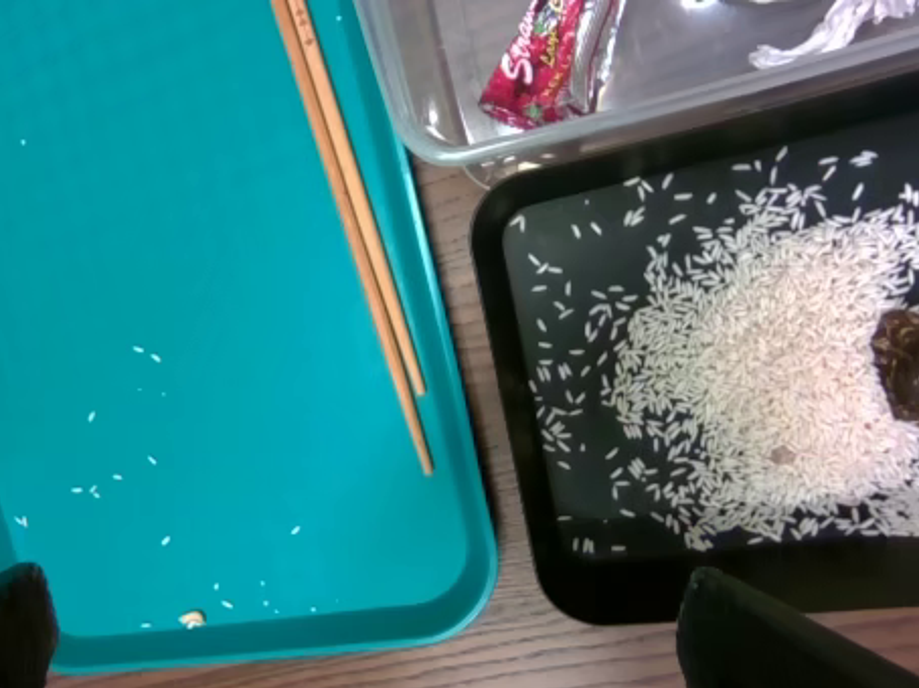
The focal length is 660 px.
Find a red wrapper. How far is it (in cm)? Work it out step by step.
Pixel: (559, 49)
Opposite edges: (512, 42), (603, 77)
Size in the image = √((603 − 512)² + (77 − 42)²) = 97 px
Real size ≈ 3.9 cm
Depth = focal length × real size / size in the image = 660 × 3.9 / 97 = 26.5 cm
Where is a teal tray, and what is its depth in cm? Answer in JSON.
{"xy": [77, 138], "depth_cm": 33.9}
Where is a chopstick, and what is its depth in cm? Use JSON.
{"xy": [375, 296], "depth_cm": 30.5}
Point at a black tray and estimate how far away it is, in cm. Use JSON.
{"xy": [828, 573], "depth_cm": 26.8}
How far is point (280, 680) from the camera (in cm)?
36.0
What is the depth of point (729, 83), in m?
0.24
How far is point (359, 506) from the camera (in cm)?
32.7
